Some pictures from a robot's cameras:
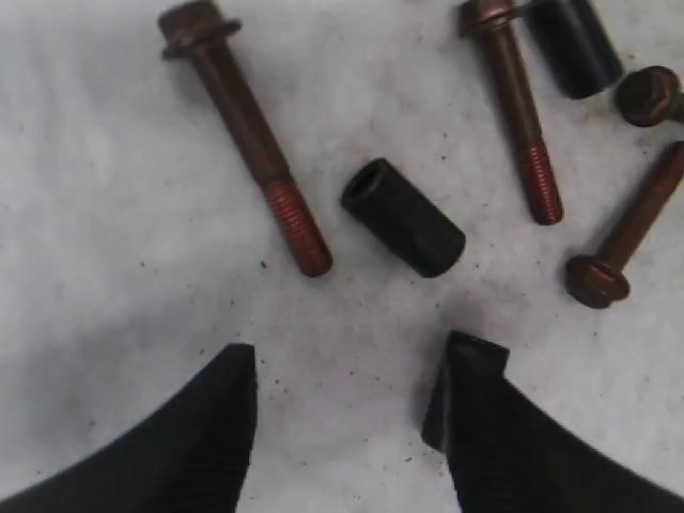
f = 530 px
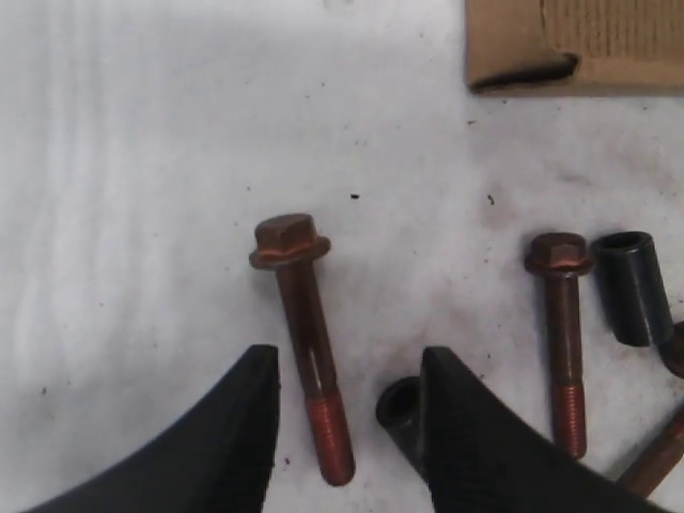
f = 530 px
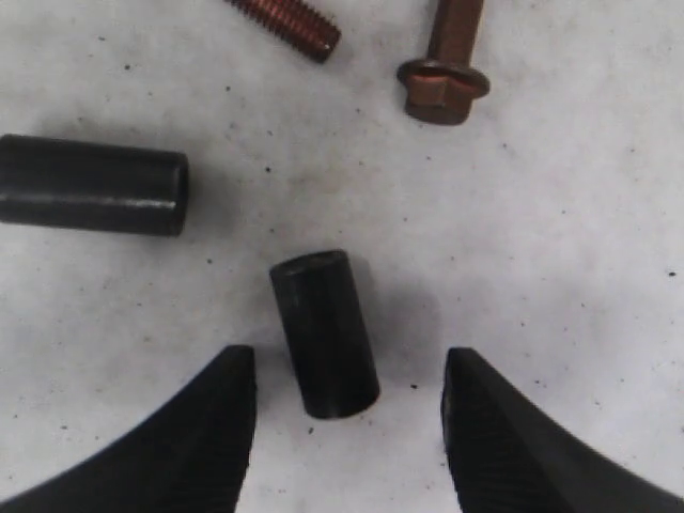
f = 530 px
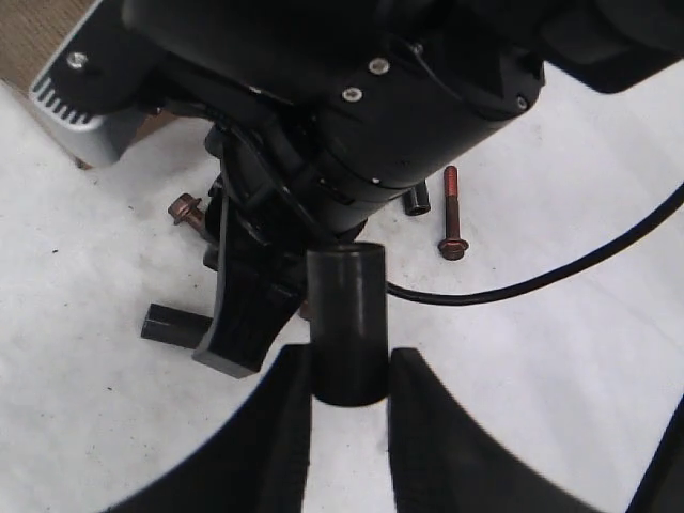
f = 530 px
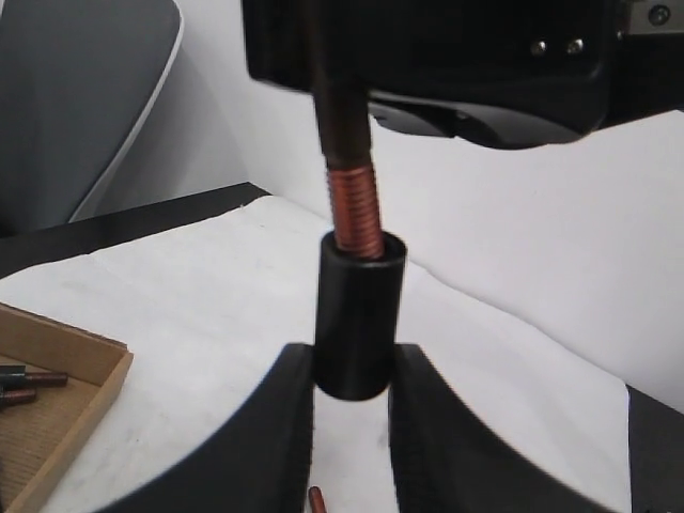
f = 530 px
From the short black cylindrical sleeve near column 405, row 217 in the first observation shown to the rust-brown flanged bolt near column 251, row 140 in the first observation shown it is 4 cm.
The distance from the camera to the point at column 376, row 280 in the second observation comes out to 15 cm.
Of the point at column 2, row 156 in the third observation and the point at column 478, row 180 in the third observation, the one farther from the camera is the point at column 478, row 180 in the third observation.
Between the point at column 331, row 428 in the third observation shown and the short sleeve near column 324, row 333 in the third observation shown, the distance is 3 cm.
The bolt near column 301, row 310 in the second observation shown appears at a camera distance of 13 cm.
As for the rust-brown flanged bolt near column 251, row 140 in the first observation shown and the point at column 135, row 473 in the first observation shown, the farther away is the rust-brown flanged bolt near column 251, row 140 in the first observation shown.
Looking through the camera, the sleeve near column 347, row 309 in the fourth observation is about 11 cm away.
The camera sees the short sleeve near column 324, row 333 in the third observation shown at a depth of 11 cm.
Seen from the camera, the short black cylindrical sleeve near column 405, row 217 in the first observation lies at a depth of 14 cm.
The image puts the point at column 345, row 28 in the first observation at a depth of 15 cm.
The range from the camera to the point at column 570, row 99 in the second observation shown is 17 cm.
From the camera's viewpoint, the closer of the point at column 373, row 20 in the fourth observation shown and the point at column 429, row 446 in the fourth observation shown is the point at column 429, row 446 in the fourth observation shown.
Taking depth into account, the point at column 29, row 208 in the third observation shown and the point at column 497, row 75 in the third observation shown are 10 cm apart.
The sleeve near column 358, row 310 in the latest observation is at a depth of 10 cm.
